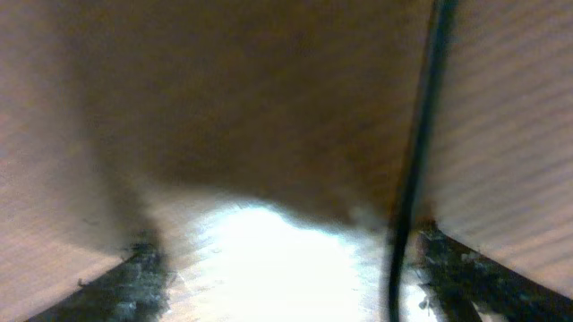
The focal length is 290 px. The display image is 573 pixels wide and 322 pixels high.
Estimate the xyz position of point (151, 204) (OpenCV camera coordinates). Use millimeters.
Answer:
(-41, 14, 90)

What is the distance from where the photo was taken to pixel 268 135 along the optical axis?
0.270 feet

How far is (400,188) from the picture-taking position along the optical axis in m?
0.088

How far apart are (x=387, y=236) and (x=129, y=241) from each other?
85 mm

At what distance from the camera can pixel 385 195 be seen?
3.51 inches

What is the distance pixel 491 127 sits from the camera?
0.081 meters

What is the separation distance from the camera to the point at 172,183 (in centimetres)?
8.8

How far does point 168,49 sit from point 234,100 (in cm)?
2.1

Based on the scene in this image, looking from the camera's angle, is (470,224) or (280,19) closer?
(280,19)

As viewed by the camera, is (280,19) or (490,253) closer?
(280,19)

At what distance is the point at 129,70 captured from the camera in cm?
7.6

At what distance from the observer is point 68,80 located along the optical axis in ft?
0.251

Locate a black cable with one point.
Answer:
(414, 179)

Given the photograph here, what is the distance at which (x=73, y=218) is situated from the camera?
0.302 feet

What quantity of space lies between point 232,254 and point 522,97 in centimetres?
9.7

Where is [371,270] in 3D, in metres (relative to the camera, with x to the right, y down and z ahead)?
(0.030, 0.038, 0.100)

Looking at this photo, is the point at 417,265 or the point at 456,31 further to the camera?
the point at 417,265

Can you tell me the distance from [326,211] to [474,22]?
0.210ft
